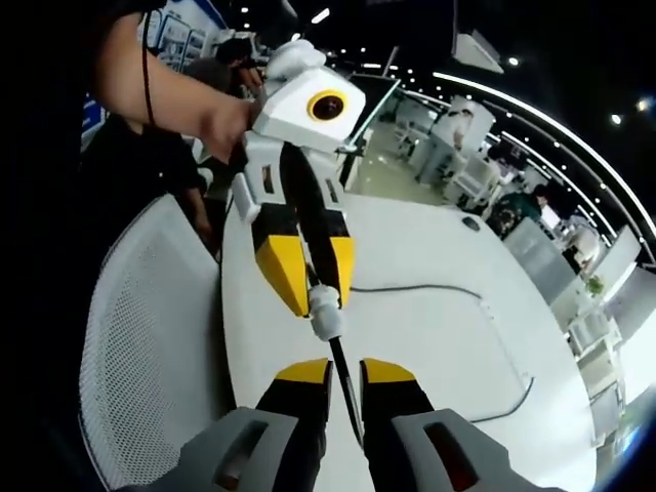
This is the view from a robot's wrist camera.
please estimate depth for the surface at column 400, row 100
Measure in centimetres. Round it. Just the number. -> 429
Distance, the surface at column 367, row 176 to the surface at column 220, row 378? Measure in centimetres. Round it. Just the number. -> 292
Determine the additional camera distance of the surface at column 370, row 211 over the surface at column 448, row 397. Measure in centimetres. Round it. Just the number. -> 34
Compute the depth of the surface at column 220, row 378 in camera coordinates. Measure in centimetres. Round it. Just the number. -> 23
If I drew a straight line from the surface at column 310, row 377 to the surface at column 335, row 385, how long would it be? Measure in centimetres. Round it. Just the number. -> 23
whats closer to the camera the surface at column 310, row 377 or the surface at column 367, row 176 -> surface at column 310, row 377
